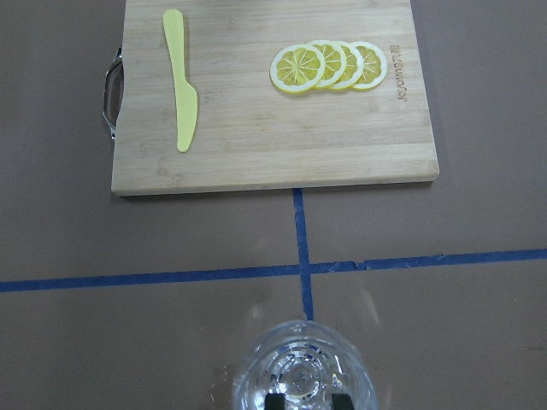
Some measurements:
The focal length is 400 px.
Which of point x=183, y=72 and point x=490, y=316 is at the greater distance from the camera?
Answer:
point x=183, y=72
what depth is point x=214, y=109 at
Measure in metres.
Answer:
0.421 meters
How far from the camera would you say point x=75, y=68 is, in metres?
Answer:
0.457 meters
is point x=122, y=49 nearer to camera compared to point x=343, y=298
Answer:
nope
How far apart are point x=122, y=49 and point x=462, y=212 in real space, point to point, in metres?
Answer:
0.408 meters
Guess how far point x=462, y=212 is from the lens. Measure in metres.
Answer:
0.402 meters
